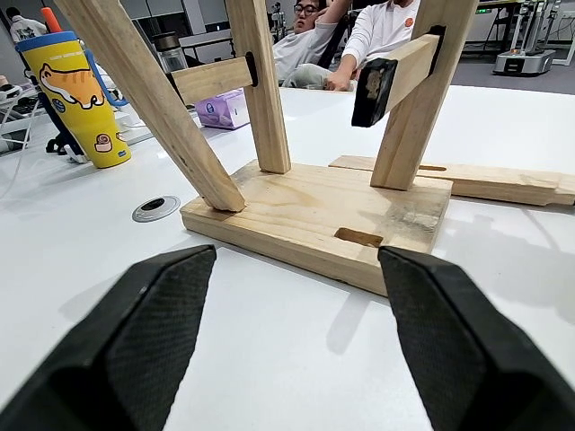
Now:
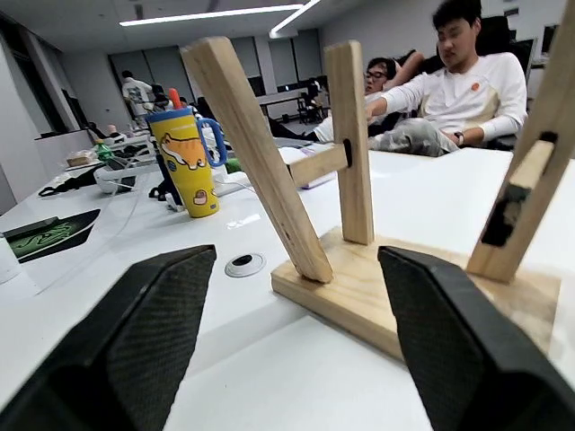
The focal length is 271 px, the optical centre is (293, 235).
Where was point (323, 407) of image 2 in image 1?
[229, 323]
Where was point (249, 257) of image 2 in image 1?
[161, 200]
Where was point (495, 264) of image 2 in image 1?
[394, 174]
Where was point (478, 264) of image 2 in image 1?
[379, 176]
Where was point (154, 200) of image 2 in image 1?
[54, 155]
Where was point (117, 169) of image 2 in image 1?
[4, 123]
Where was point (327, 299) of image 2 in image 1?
[238, 226]
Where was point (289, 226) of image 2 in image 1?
[182, 148]
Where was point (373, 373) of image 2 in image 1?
[279, 286]
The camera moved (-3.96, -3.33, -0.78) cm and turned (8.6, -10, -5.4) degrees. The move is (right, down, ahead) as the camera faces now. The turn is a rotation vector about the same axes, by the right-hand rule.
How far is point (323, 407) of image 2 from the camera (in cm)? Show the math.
Same point in image 1: (229, 323)
Lens distortion: small
Corrected for the turn = (229, 323) rotated by (-8.6, 10, 5.4) degrees = (265, 363)
Shift in x = 265 - 323 = -58 px
Pixels from centre = 265 - 293 = -28 px
Depth = (focal length · move right - pixels from centre · move ahead) / shift = (271 · (-3.96) - (-28) · (-0.78)) / (-58) = (-1073.16 - 21.84) / (-58) = -1095 / (-58) = 18.9 cm
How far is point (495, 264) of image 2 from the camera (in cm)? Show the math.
Same point in image 1: (394, 174)
Lens distortion: small
Corrected for the turn = (394, 174) rotated by (-8.6, 10, 5.4) degrees = (453, 225)
Shift in x = 453 - 495 = -42 px
Pixels from centre = 453 - 293 = 160 px
Depth = (focal length · move right - pixels from centre · move ahead) / shift = (271 · (-3.96) - 160 · (-0.78)) / (-42) = (-1073.16 - (-124.8)) / (-42) = -948.36 / (-42) = 22.6 cm
